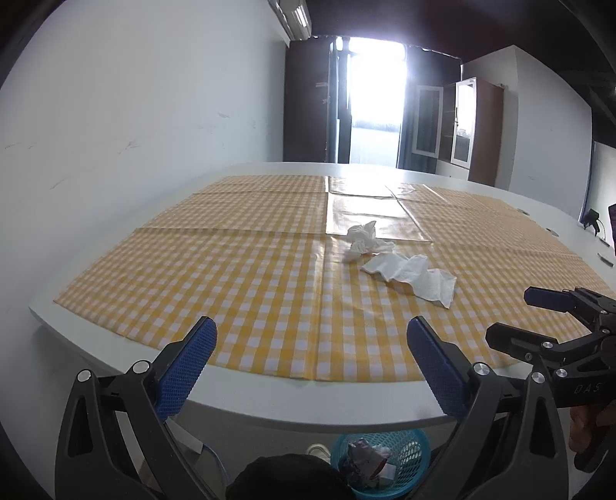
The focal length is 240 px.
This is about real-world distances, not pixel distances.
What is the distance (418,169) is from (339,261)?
3.375 metres

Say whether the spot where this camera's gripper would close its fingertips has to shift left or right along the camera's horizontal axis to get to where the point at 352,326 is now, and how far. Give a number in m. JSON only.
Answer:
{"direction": "right", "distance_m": 0.040}

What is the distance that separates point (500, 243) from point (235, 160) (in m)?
1.263

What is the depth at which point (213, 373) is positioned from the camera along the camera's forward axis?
164mm

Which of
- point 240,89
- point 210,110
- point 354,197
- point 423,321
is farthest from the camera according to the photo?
point 240,89

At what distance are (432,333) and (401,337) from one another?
12.7 centimetres

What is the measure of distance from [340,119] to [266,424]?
3.574 meters

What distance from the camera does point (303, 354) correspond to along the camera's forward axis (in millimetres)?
188

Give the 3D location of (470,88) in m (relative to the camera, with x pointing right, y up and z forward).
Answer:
(1.785, 1.865, 1.690)

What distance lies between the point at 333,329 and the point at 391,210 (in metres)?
0.389

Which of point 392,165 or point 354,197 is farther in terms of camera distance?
point 392,165

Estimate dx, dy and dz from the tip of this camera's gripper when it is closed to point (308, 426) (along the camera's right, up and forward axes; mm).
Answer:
(-2, -87, 6)

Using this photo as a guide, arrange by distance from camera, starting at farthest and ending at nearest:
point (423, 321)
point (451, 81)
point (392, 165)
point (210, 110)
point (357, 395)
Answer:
point (392, 165) > point (451, 81) > point (210, 110) > point (357, 395) > point (423, 321)

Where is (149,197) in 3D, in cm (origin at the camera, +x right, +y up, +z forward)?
(-49.0, 17.3, 58.3)

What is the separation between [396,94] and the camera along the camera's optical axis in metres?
2.786

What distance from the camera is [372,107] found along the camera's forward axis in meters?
2.962

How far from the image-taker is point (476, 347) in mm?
181

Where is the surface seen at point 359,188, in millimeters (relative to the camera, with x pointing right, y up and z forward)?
(144, 199, 685)

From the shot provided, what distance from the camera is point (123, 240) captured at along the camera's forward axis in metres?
0.368

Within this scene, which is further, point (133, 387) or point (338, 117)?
point (338, 117)

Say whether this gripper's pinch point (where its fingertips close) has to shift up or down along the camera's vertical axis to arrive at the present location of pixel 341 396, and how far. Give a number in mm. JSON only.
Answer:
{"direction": "down", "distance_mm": 71}

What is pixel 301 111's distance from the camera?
208.7 cm

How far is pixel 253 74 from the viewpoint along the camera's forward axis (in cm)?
118.6

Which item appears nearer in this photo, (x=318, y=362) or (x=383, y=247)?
(x=318, y=362)

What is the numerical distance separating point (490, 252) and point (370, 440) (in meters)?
0.684

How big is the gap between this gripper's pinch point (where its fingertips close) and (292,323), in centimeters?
9.7

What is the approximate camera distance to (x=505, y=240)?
1.355ft
